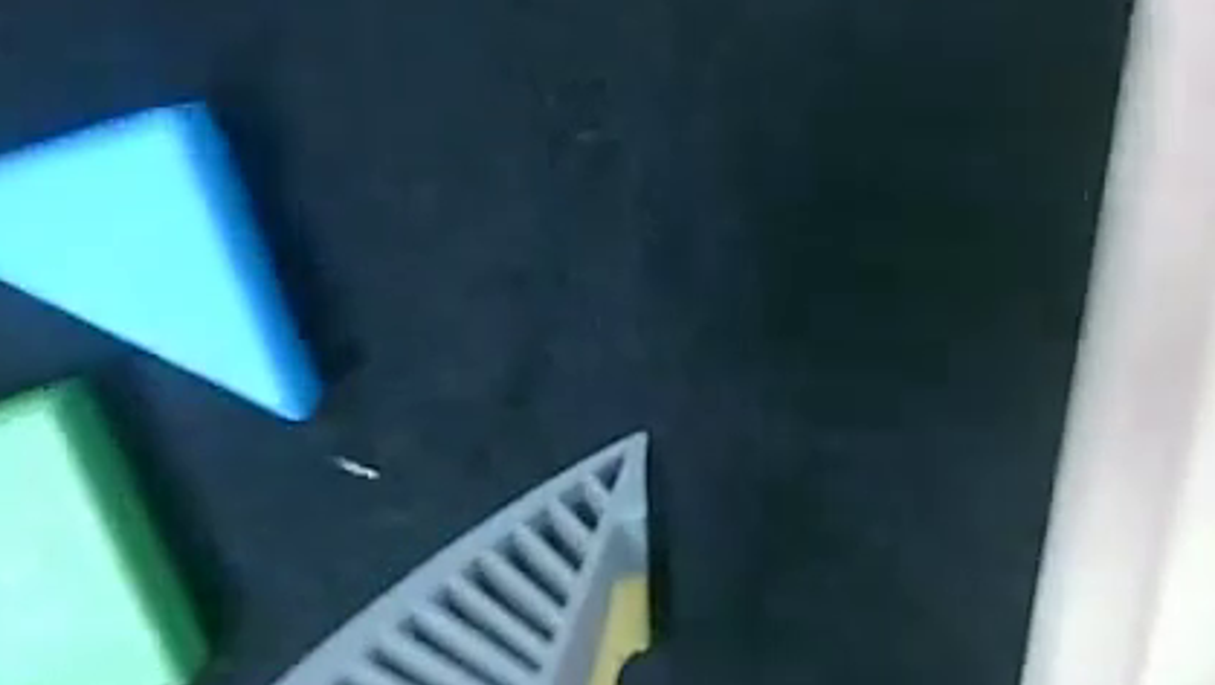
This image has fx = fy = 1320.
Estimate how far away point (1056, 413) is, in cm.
14.5
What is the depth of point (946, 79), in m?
0.137
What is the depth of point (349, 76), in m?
0.137
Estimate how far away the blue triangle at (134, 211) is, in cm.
13.6
